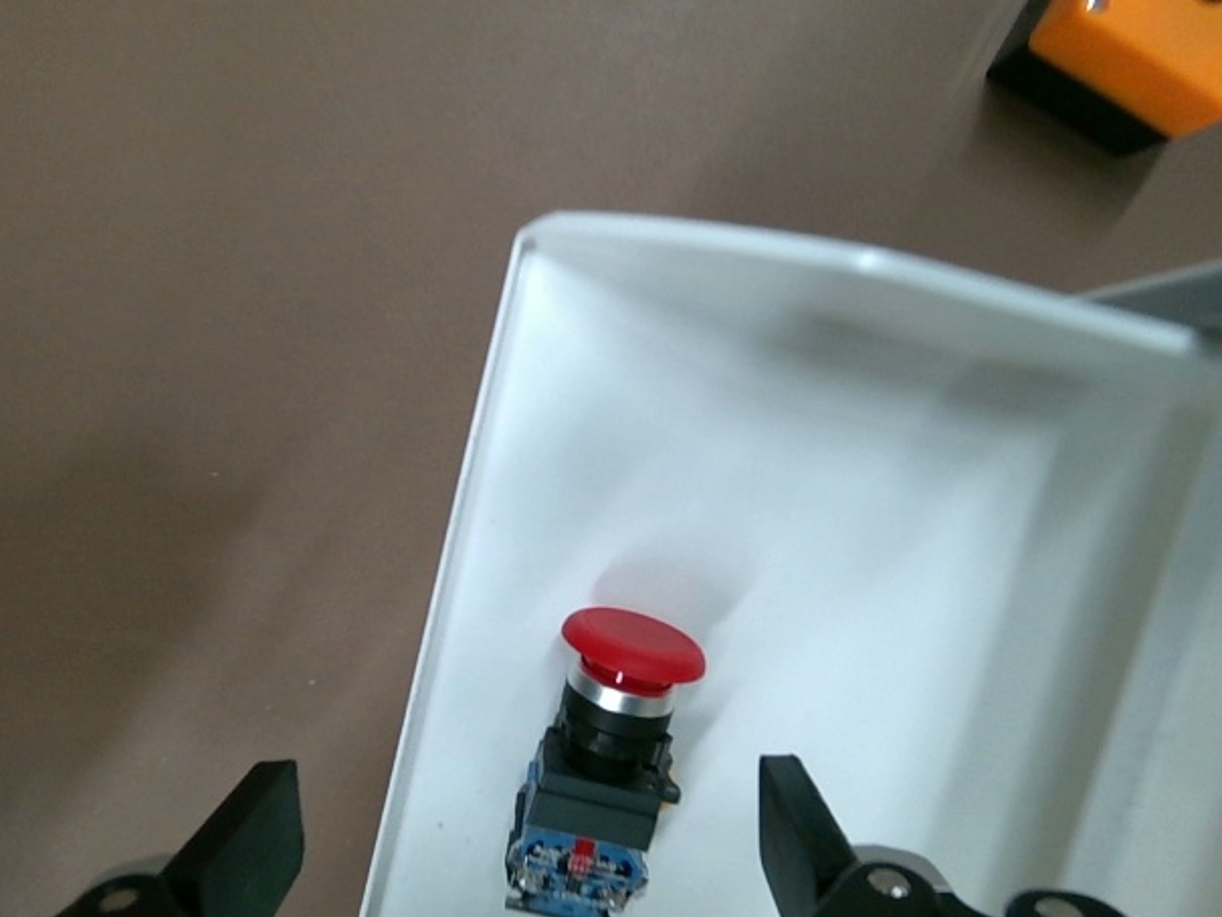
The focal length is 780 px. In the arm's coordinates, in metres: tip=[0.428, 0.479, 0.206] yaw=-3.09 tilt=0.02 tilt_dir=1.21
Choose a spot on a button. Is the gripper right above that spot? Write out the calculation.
Button: at (606, 768)
Spot straight below the gripper: (542, 666)
Offset right in the image: about 0.018 m
Offset up in the image: about -0.022 m
Image right, in the arm's axes = (cos(yaw), sin(yaw)) = (cos(-3.09), sin(-3.09)) = (-0.999, -0.052)
Image up, in the arm's axes = (-sin(yaw), cos(yaw)) = (0.052, -0.999)
Move = offset right * image right + offset up * image up = 0.018 * (-0.999, -0.052) + (-0.022) * (0.052, -0.999) = (-0.019, 0.021) m
Target = tip + move = (0.428, 0.479) + (-0.019, 0.021) = (0.409, 0.500) m
Length of the move = sqrt((-0.019)^2 + 0.021^2) = 0.028 m
Lined up (within 0.02 m)? 0.028 >= 0.02, so no
